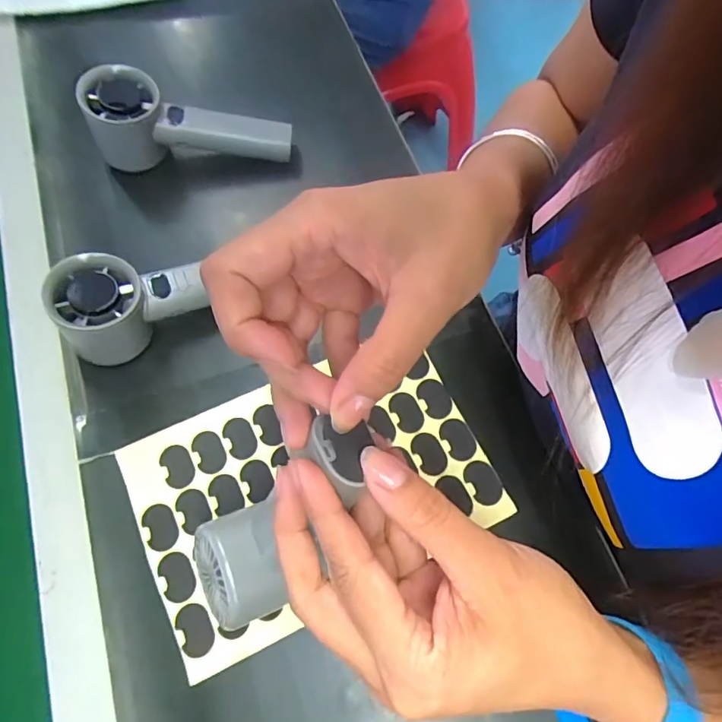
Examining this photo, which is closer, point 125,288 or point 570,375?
point 570,375

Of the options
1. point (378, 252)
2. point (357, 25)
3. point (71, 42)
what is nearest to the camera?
point (378, 252)

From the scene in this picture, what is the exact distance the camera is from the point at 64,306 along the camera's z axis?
12.59 inches

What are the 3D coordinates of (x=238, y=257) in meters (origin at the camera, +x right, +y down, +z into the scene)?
(-0.039, -0.033, 0.162)

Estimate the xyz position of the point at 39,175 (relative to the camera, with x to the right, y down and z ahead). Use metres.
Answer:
(-0.263, -0.151, 0.415)

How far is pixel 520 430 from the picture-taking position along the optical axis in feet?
1.146

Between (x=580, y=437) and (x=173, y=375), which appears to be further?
(x=173, y=375)

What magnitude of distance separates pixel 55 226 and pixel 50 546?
252mm

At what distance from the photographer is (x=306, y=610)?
0.598 feet

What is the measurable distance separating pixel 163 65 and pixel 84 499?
44.0 centimetres

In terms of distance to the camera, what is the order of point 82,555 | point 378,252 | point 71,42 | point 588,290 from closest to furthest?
point 378,252 → point 588,290 → point 82,555 → point 71,42

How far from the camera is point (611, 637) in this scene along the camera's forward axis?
0.177 m

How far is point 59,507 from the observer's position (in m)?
0.320

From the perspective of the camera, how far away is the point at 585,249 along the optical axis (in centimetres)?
21.4

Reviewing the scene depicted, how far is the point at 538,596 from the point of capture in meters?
0.169

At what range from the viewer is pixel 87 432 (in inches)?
13.35

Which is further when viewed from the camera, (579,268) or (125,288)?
(125,288)

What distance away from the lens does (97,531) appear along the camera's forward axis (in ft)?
1.053

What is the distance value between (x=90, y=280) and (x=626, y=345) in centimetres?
30.9

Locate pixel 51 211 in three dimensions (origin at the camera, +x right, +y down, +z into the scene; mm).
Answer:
(-253, -122, 415)

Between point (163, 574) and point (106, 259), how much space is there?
0.203m

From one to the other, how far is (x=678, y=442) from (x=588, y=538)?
155 mm

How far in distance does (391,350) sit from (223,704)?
0.826ft
